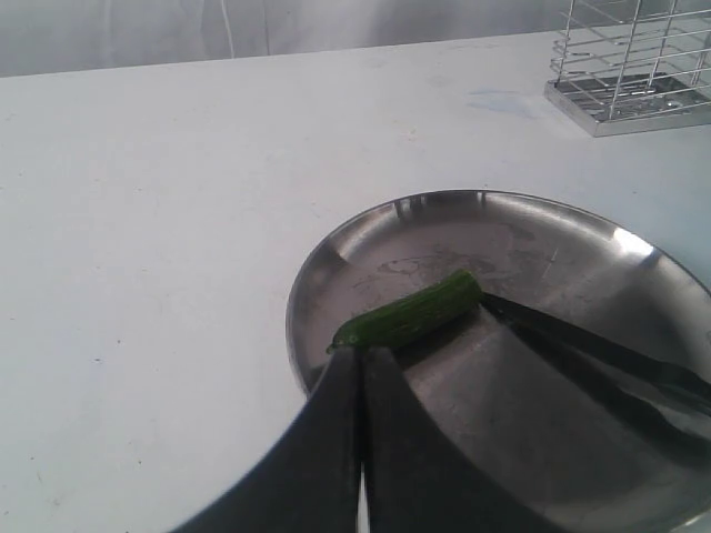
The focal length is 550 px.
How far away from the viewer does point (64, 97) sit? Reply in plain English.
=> Point (64, 97) has a depth from the camera of 58.6 centimeters.
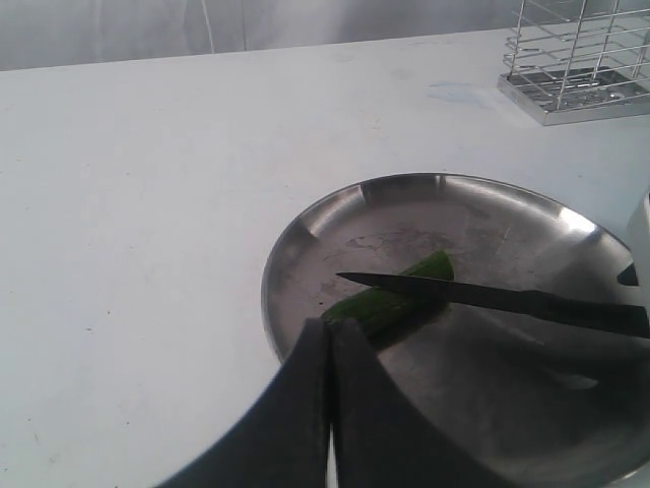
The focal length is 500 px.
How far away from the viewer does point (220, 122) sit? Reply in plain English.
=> Point (220, 122) has a depth from the camera of 52.4 centimeters.
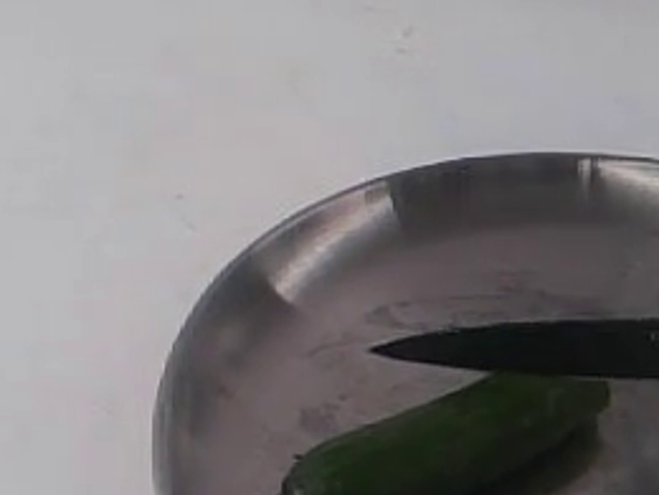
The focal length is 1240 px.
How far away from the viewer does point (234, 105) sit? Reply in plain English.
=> Point (234, 105) has a depth from the camera of 47.7 centimeters.
